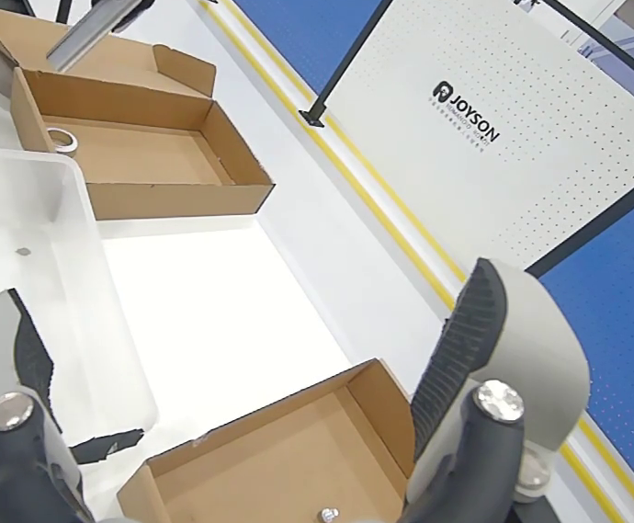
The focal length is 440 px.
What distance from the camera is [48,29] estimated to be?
0.676 meters

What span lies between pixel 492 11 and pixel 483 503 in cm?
225.8

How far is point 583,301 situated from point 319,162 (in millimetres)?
1276

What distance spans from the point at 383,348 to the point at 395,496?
1.165 metres

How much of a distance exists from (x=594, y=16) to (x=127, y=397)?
3276 millimetres

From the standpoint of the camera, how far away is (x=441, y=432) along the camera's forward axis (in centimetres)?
8.5

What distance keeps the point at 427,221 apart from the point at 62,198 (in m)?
1.892

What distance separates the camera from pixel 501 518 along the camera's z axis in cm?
7.0

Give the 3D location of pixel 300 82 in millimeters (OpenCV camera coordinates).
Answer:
(-97, -970, 2455)

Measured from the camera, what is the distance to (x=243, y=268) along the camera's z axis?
0.598 metres

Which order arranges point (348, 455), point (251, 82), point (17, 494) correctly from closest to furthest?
1. point (17, 494)
2. point (348, 455)
3. point (251, 82)

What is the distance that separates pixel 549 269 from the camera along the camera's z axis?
74.79 inches

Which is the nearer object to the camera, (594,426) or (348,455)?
(348,455)

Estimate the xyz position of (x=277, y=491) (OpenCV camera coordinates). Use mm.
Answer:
(-39, 224, 425)

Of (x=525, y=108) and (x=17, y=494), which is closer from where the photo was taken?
(x=17, y=494)

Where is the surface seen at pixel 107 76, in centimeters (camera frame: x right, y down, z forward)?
(-34.9, -29.7, 68.4)

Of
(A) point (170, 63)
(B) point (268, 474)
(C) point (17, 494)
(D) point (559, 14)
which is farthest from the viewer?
(D) point (559, 14)

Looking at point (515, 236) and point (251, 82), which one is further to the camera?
point (251, 82)

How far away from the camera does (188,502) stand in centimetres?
37.1

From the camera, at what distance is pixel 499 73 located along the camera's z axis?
1925mm

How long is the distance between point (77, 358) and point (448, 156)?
1.940 m

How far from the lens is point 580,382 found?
89 millimetres

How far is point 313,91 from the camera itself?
240.2cm
